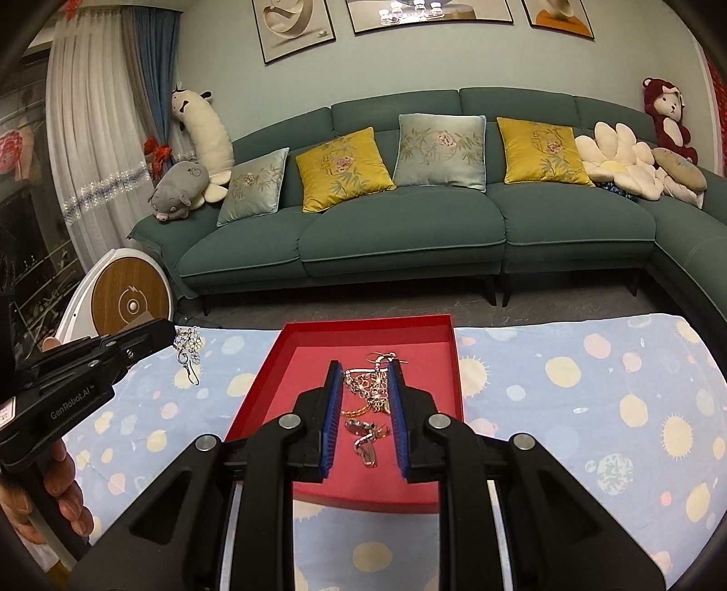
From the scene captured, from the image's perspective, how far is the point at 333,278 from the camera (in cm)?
101.7

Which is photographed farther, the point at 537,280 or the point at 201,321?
the point at 201,321

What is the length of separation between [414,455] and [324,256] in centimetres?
90.3

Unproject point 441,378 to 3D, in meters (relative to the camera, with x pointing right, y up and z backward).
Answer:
(0.097, -0.104, -0.326)

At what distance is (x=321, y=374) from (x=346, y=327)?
7.5 cm

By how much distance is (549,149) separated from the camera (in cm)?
89.3

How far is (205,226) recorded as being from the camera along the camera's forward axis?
1.326 metres

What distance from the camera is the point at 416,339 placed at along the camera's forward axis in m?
0.380

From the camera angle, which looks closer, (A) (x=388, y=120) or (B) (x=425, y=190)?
(B) (x=425, y=190)

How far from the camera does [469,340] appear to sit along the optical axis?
366 millimetres

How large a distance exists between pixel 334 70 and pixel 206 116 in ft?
3.034

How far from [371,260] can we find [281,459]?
0.859 meters

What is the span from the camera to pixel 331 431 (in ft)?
0.269

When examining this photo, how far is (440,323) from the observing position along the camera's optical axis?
36.0cm

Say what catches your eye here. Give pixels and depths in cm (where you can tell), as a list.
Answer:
- silver earring (187, 348)
- red tray (261, 387): 32.5 cm

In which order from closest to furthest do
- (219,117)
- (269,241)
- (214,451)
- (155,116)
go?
(214,451), (269,241), (155,116), (219,117)

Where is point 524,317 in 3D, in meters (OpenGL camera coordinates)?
(0.587, -0.081, -0.903)

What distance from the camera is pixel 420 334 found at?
0.376 metres
